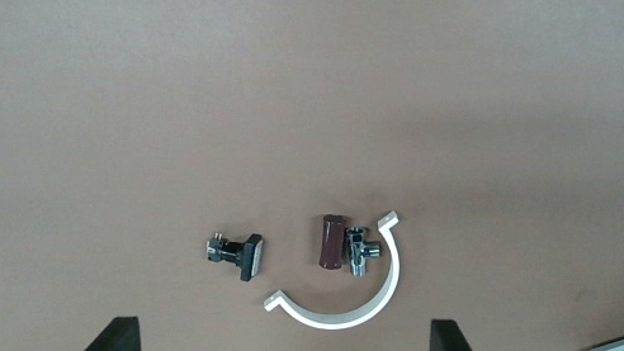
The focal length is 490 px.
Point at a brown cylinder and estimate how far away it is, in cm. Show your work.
Position in the image: (332, 222)
Edge pixels: (330, 269), (335, 216)
Size in the image = √((335 − 330)² + (269 − 216)²) = 53 px
Actual size ≈ 6.4 cm
Depth = focal length × actual size / size in the image = 490 × 6.4 / 53 = 59.2 cm
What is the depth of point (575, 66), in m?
0.570
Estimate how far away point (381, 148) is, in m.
0.588
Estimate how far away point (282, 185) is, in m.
0.596
